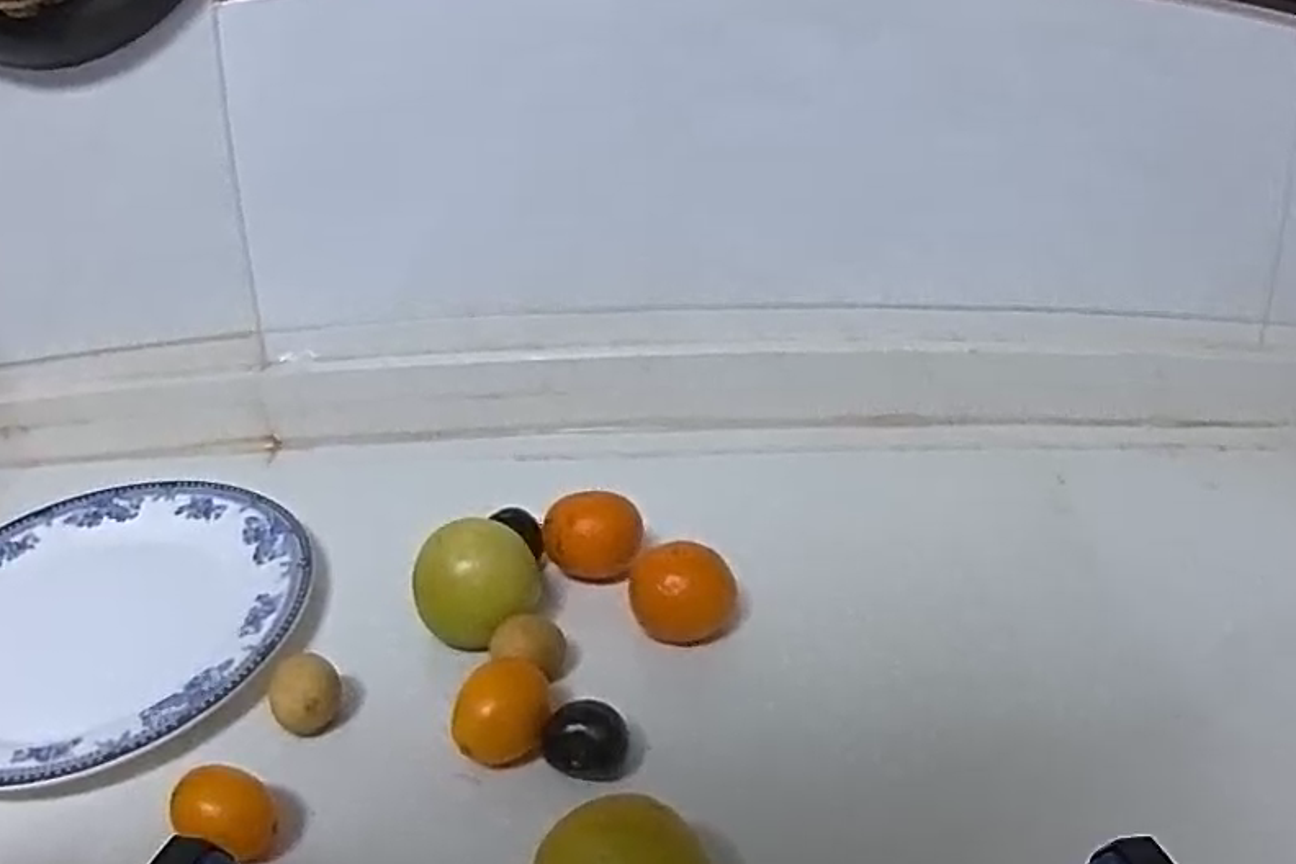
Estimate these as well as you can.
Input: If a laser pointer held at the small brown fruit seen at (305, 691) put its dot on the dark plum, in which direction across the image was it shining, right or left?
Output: Right
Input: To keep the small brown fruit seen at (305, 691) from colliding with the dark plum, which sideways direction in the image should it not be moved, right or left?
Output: Right
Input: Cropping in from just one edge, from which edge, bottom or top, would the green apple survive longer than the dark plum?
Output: Bottom
